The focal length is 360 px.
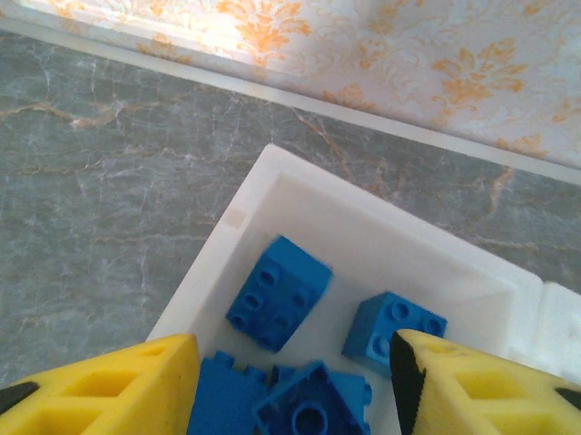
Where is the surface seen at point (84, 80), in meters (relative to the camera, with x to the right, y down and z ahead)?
(-0.132, -0.091, 0.233)

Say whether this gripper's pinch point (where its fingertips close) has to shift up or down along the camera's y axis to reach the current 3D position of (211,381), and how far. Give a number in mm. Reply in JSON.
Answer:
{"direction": "down", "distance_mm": 33}

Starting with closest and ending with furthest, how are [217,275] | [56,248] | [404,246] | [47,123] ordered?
[217,275]
[404,246]
[56,248]
[47,123]

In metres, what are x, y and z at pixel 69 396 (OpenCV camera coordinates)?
(-0.040, 0.033, 0.066)

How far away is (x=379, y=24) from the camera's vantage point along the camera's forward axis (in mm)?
212

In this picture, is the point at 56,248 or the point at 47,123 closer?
the point at 56,248

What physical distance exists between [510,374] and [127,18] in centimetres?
28.7

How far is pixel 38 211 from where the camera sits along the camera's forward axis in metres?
0.199

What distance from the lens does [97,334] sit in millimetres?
181

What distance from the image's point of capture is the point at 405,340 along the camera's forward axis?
8.3cm

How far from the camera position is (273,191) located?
13.9cm

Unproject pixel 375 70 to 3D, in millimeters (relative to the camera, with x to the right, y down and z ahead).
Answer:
(61, -101, 243)

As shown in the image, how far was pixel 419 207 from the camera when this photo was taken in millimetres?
232

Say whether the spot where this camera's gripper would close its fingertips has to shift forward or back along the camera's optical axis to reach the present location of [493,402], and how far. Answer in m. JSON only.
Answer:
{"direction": "back", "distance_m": 0.035}

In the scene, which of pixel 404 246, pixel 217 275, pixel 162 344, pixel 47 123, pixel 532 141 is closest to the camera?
pixel 162 344

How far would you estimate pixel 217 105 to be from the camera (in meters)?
0.240

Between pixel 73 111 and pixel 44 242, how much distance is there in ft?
0.283

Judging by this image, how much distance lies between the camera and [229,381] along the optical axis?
0.149 m

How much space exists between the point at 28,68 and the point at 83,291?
0.156 metres

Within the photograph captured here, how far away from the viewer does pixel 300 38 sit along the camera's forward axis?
0.232 m

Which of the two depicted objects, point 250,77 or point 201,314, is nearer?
point 201,314

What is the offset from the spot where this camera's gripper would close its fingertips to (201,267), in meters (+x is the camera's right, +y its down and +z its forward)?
(-0.030, -0.018, 0.028)

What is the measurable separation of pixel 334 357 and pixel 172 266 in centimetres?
10.0

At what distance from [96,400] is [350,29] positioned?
8.99 inches

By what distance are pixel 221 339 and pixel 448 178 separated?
180mm

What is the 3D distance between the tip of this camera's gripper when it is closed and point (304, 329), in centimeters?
10.2

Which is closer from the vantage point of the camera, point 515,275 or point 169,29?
point 515,275
